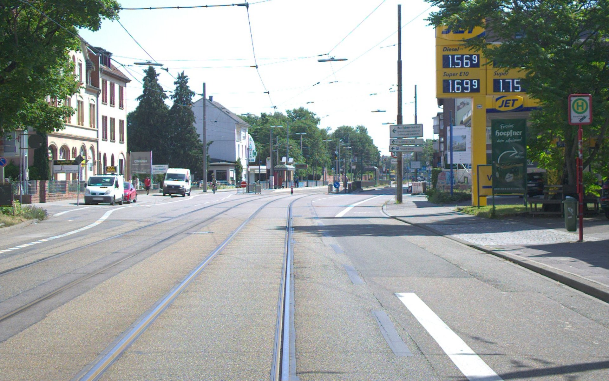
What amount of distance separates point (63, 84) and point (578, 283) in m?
24.6

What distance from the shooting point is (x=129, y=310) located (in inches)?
505

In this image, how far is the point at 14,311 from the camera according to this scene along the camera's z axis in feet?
42.6

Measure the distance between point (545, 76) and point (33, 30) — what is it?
18799 mm

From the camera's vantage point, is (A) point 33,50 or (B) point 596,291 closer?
(B) point 596,291

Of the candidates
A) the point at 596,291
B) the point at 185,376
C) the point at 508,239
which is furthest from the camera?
the point at 508,239

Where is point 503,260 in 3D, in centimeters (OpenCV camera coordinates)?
(374, 137, 2025)

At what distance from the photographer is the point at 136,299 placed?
46.0 feet

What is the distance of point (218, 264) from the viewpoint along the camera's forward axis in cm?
1988

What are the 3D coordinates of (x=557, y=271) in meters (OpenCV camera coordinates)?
(4.01, 1.33, 17.05)

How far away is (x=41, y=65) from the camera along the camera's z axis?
34.1 meters

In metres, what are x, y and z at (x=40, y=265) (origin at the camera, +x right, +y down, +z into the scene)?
(-4.83, 1.45, 20.06)

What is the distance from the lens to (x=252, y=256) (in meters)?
21.5

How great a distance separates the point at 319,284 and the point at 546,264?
180 inches

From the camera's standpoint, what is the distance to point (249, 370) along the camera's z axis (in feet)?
28.4

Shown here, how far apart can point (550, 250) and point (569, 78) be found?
1270 centimetres

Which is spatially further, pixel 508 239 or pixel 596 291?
pixel 508 239

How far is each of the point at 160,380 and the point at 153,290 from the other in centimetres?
694

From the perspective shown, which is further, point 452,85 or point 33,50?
point 452,85

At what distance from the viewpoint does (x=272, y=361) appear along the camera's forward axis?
30.0 feet

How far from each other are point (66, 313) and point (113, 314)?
66 centimetres

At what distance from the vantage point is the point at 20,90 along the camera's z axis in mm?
38072

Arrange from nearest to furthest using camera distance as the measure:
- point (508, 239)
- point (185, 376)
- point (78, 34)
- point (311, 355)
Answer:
point (185, 376) → point (311, 355) → point (508, 239) → point (78, 34)
